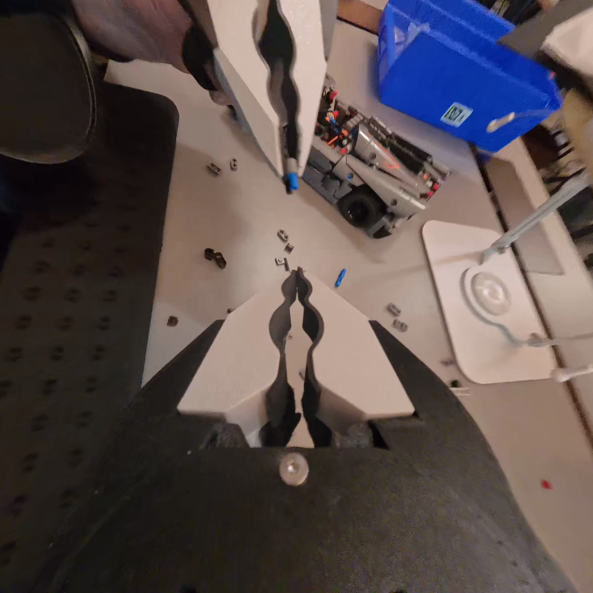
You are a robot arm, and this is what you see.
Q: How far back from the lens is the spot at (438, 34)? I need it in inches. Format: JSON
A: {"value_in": 18.9}
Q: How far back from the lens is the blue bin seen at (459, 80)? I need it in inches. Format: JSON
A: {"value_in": 15.2}
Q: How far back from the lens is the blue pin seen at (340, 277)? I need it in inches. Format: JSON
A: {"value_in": 11.1}
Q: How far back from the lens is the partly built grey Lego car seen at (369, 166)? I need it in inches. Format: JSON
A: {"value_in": 11.2}
